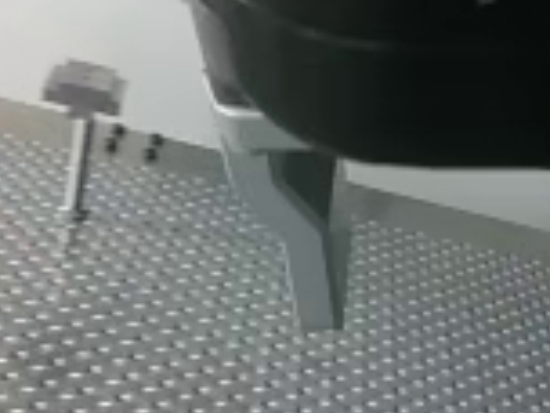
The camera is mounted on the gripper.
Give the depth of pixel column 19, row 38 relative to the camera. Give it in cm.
138.4cm
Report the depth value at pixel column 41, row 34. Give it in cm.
138.0cm
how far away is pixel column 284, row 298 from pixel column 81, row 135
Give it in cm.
17.1cm
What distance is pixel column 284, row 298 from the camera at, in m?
0.752m
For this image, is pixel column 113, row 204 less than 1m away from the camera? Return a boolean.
True
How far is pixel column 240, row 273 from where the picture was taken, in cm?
76.9cm
